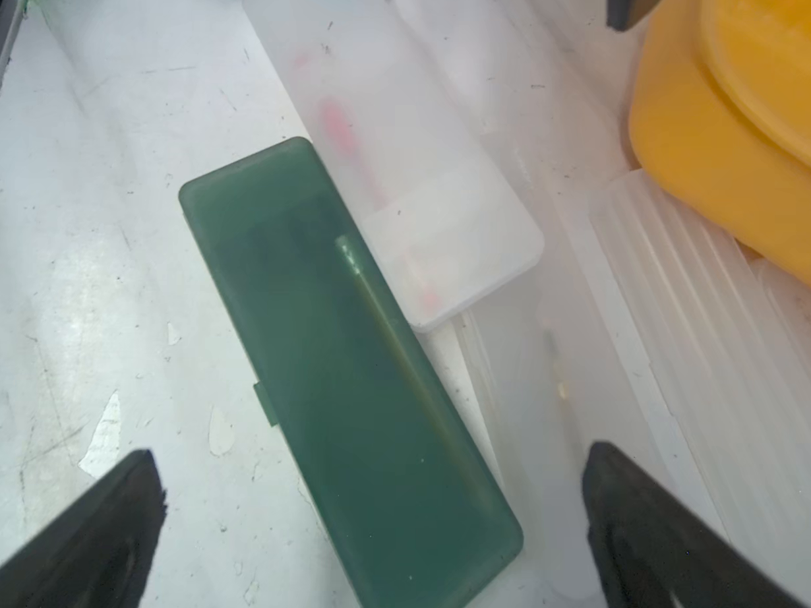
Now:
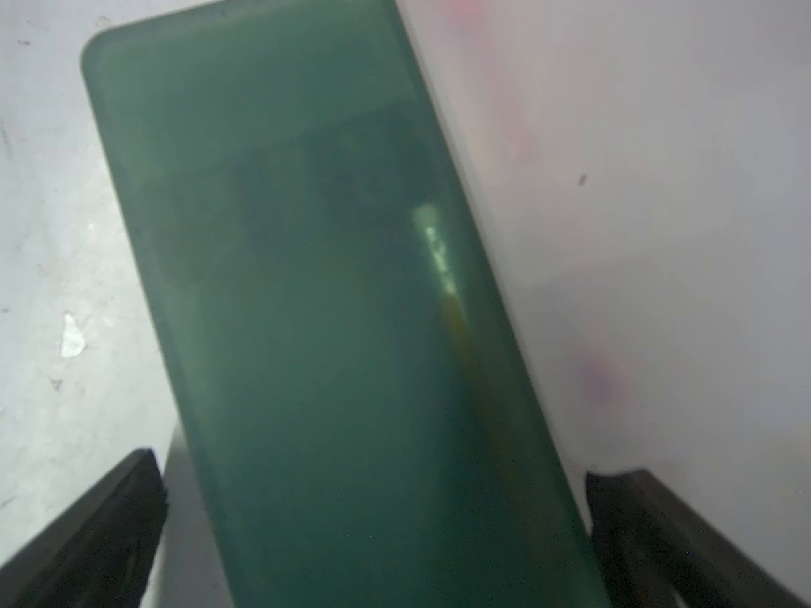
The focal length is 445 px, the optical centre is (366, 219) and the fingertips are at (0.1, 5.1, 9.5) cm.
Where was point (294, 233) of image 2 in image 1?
[279, 263]
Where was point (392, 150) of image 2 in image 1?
[318, 215]
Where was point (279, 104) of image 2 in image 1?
[265, 203]
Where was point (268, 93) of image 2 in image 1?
[259, 198]
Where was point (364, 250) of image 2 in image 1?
[311, 263]
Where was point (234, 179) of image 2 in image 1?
[247, 241]
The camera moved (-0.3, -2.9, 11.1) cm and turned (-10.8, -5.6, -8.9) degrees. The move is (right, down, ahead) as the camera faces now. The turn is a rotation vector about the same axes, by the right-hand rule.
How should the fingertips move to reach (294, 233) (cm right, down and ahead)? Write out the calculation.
Same point in image 1: (279, 263)
Lens distortion: small, but non-square pixels can throw off triangulation
Depth by eye ≈ 10.7 cm
Right of the camera = (x - centre x) · depth / focal length = (294 - 366) · 10.7 / 445 = -1.7 cm
Down from the camera = (y - centre y) · depth / focal length = (233 - 219) · 10.7 / 445 = 0.3 cm
Offset = (right, down, depth) - fingertips = (-1.7, 0.3, 10.7) - (0.1, 5.1, 9.5) = (-1.8, -4.8, 1.2) cm
Between the fingers? no
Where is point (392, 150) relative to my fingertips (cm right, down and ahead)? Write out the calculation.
Same point in image 1: (318, 215)
Lens distortion: small, but non-square pixels can throw off triangulation
Depth by eye ≈ 11.4 cm
Right of the camera ≈ 0.7 cm
Down from the camera ≈ -1.6 cm
Offset = (right, down, depth) - fingertips = (0.7, -1.6, 11.4) - (0.1, 5.1, 9.5) = (0.6, -6.7, 1.9) cm
Between the fingers? no
